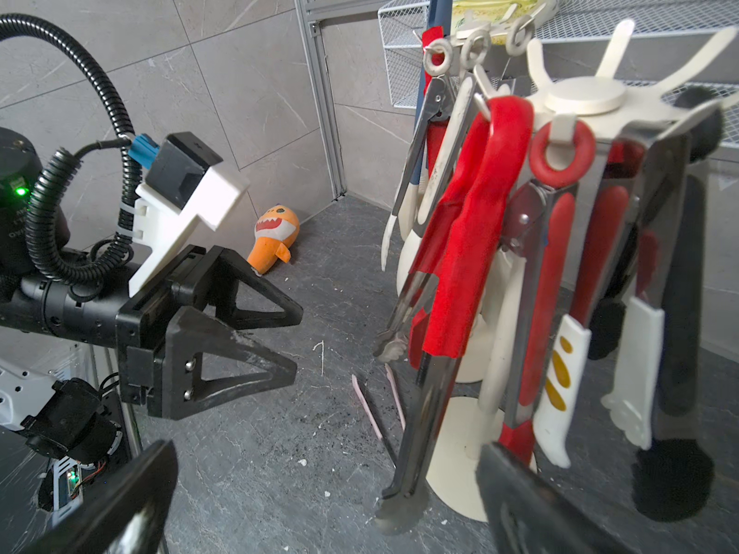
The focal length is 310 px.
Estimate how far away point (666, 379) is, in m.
0.14
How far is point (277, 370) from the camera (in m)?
0.20
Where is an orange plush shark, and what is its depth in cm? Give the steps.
Location: (278, 225)
Edges: (255, 234), (291, 245)
Apparent size = √((291 - 255)² + (245 - 234)²) = 38 px
Real size ≈ 8.7 cm
Depth = focal length × real size / apparent size = 310 × 8.7 / 38 = 71.0 cm
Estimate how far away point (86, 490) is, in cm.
47.3
